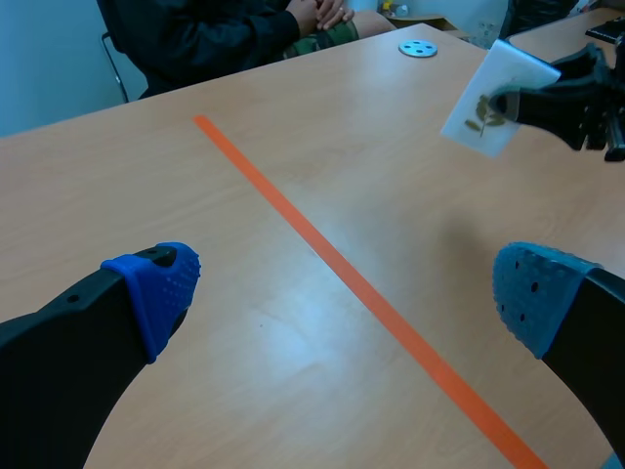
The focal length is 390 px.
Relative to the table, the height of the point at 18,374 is 24.3 centimetres.
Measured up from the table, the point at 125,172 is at 0.0 centimetres.
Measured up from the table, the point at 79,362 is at 23.3 centimetres.
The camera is 30.4 centimetres above the table.
